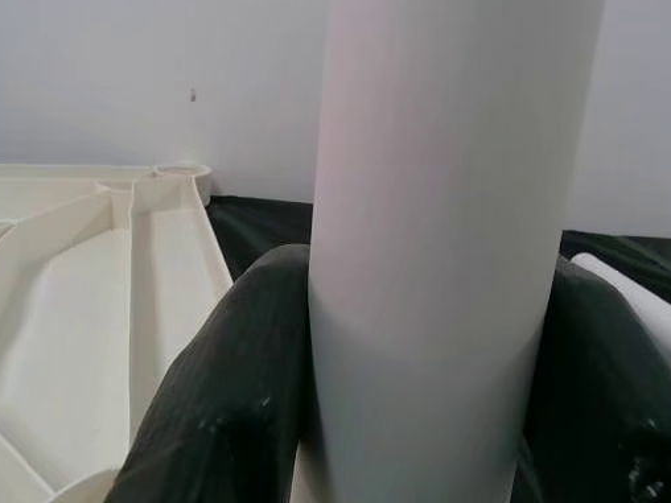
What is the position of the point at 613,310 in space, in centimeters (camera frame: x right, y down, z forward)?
(3.5, 0.8, 6.7)

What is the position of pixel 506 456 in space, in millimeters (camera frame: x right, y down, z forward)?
(24, 28, 75)

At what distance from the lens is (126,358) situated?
24.5cm

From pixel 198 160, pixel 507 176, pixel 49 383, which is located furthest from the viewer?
pixel 198 160

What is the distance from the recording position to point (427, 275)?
0.204ft

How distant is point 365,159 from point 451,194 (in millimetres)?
11

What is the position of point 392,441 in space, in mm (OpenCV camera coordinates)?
(7, 24, 70)

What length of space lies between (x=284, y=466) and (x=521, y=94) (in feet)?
0.17

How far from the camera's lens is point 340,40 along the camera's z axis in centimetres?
6.3

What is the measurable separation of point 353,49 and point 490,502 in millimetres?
63

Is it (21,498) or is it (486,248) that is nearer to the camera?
(486,248)

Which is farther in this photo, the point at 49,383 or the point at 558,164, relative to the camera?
the point at 49,383

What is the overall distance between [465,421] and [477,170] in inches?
1.27

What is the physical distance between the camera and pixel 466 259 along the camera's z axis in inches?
2.42

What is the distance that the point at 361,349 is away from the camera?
67mm

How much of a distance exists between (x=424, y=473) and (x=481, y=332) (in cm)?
2.1

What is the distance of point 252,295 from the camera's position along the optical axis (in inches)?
2.82

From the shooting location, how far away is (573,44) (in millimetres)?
58

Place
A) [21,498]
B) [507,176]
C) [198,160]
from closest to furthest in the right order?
[507,176]
[21,498]
[198,160]

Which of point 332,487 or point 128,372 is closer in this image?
point 332,487

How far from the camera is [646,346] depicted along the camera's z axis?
6.2 centimetres

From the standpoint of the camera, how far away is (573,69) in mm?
59
